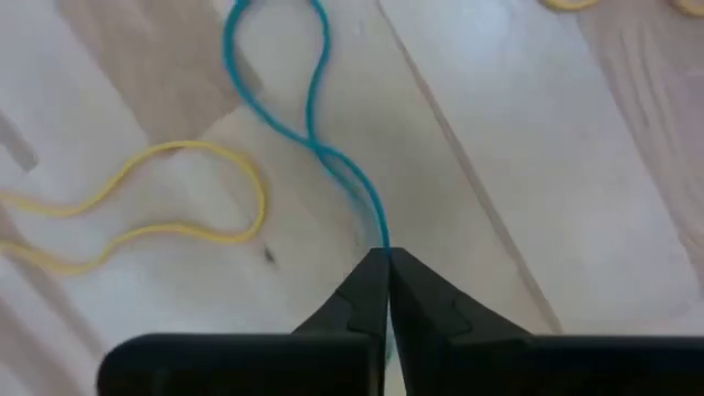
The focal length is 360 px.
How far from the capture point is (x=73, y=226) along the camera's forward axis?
5.56 inches

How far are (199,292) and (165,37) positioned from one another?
0.308 feet

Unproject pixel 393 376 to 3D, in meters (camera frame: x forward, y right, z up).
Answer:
(0.140, 0.016, -0.070)

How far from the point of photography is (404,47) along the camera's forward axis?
109 millimetres

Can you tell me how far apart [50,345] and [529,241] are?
0.680ft

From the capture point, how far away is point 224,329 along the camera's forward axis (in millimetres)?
145

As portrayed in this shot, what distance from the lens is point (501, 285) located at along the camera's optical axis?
125 millimetres

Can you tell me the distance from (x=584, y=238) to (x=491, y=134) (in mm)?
47

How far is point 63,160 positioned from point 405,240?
13.2 centimetres

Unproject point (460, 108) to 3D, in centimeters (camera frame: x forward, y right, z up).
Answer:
(11.2, 3.4, 2.9)

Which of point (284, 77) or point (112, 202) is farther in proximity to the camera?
point (112, 202)

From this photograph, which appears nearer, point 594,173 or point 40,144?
point 594,173

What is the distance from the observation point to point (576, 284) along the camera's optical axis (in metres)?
0.12

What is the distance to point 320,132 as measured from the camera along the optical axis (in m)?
0.12

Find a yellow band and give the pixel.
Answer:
[166, 229]

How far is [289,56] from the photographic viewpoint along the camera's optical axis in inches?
4.49

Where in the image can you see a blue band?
(316, 144)

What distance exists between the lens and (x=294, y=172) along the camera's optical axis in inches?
4.89
